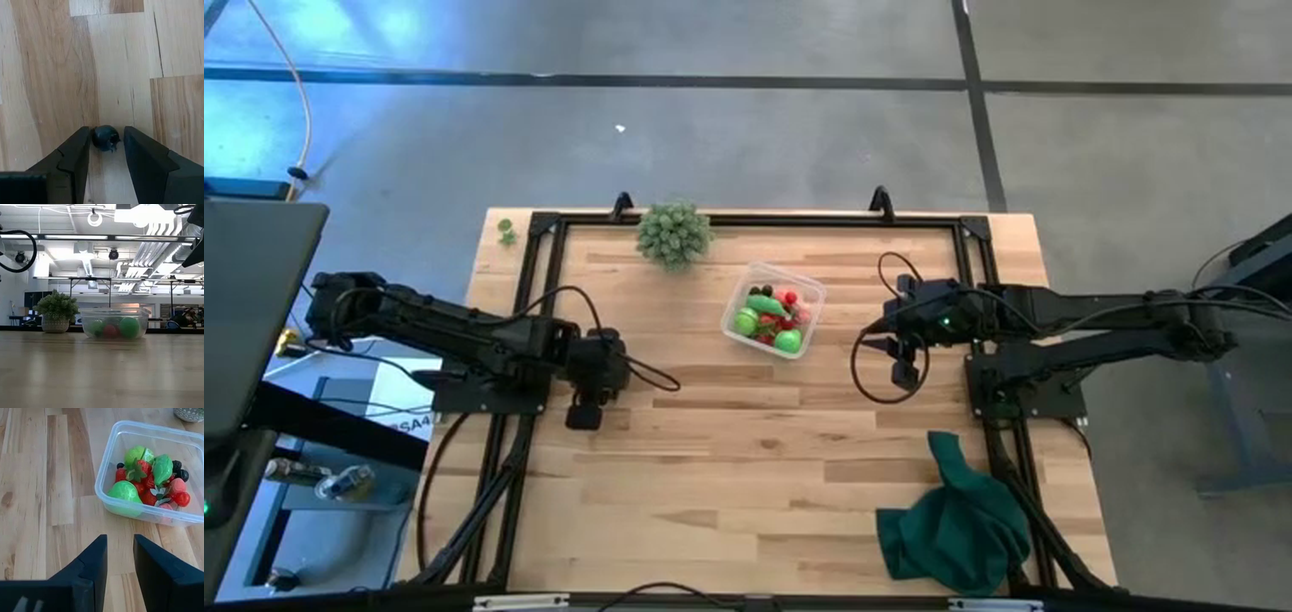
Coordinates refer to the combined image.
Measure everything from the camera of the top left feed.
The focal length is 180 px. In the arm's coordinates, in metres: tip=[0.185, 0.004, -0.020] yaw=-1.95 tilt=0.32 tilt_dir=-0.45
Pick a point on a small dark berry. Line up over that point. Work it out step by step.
Small dark berry: pixel (105, 139)
Spot straight below the gripper: (110, 135)
Gap right in the picture ≈ -0.004 m
Gap up in the picture ≈ -0.001 m
Picture right, in the arm's axes = (cos(yaw), sin(yaw)) = (cos(-1.95), sin(-1.95)) = (-0.370, -0.929)
Picture up, in the arm's axes = (-sin(yaw), cos(yaw)) = (0.929, -0.370)
Move = gap right × picture right + gap up × picture up = -0.004 × (-0.370, -0.929) + (-0.001) × (0.929, -0.370) = (0.001, 0.004) m
New position = tip + move = (0.185, 0.004) + (0.001, 0.004) = (0.186, 0.008) m
Distance to move = √(0.001² + 0.004²) = 0.004 m
Lined up before moving (within 0.02 m)? 0.004 < 0.02, so yes
